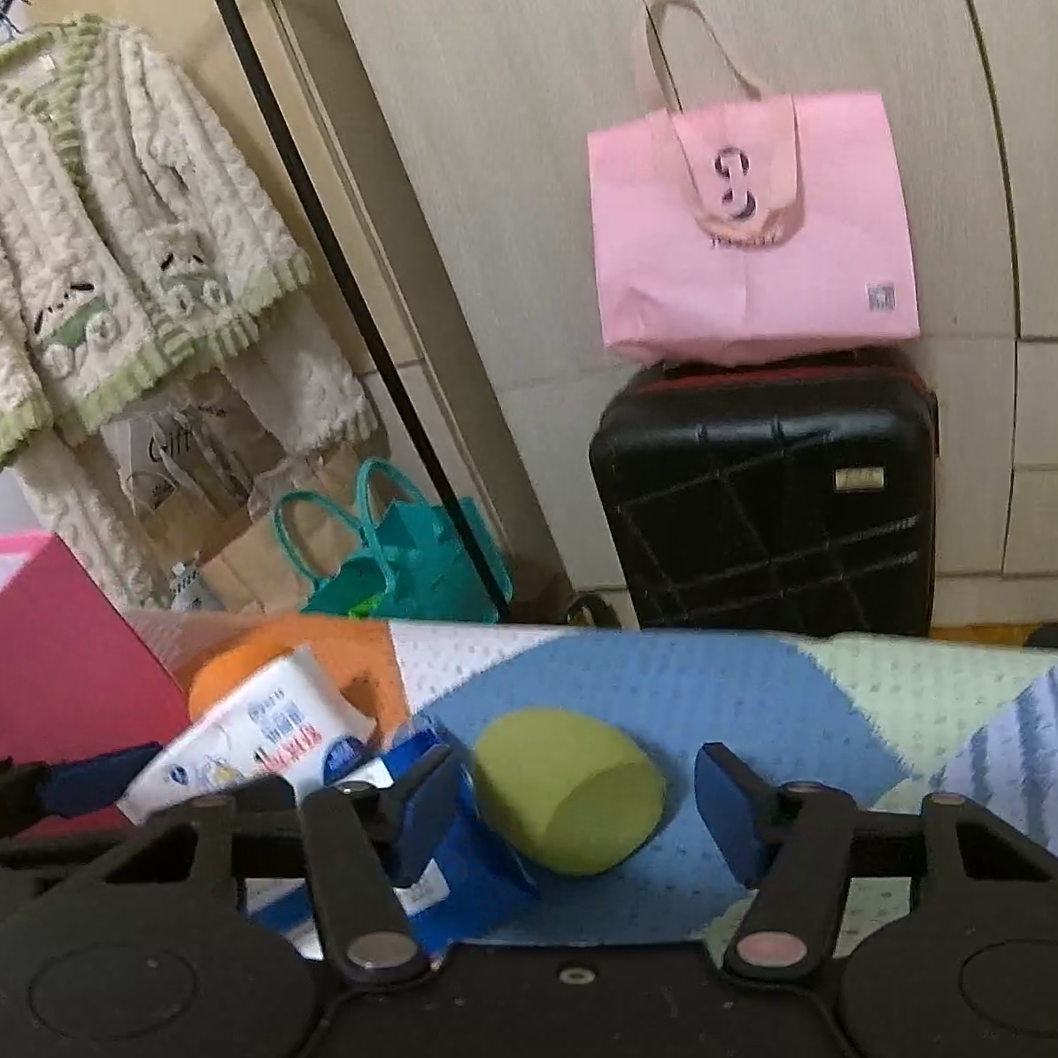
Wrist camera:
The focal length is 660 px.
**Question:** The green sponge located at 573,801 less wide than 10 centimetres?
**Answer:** Yes.

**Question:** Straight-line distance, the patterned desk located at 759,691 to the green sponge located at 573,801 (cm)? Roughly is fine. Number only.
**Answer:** 8

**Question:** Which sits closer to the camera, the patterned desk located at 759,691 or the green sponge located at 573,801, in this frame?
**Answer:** green sponge

